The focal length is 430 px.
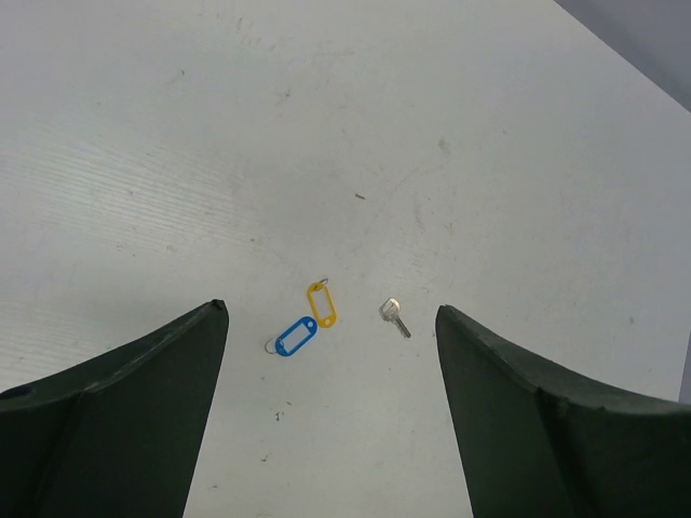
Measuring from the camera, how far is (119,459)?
0.267ft

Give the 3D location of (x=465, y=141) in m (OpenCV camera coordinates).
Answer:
(0.148, -0.147, 0.512)

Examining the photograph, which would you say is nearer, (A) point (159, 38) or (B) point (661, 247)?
(A) point (159, 38)

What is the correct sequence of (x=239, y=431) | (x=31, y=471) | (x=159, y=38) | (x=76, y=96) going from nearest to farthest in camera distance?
(x=31, y=471)
(x=76, y=96)
(x=159, y=38)
(x=239, y=431)

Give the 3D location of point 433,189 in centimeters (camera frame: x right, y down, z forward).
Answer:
(10.5, -8.6, 49.3)

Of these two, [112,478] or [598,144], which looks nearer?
[112,478]

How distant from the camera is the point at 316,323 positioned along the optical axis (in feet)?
1.426

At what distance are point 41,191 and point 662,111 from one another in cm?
86.7

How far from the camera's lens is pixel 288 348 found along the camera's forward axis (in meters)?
0.421

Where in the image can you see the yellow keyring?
(322, 303)

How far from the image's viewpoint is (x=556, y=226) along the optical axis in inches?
23.14

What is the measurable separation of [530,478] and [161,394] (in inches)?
3.15

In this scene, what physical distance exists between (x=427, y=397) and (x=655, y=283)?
1.597ft

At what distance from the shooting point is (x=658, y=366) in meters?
0.713

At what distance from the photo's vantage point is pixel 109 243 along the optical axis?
349mm

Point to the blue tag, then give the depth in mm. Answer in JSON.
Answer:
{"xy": [293, 335], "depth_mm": 423}

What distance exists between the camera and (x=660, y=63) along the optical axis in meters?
0.645

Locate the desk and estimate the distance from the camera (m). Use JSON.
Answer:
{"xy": [518, 130], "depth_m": 0.550}

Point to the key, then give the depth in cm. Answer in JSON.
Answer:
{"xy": [395, 316], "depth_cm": 47.6}

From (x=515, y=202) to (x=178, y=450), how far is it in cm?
53.3

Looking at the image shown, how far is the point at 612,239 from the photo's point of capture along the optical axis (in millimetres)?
645
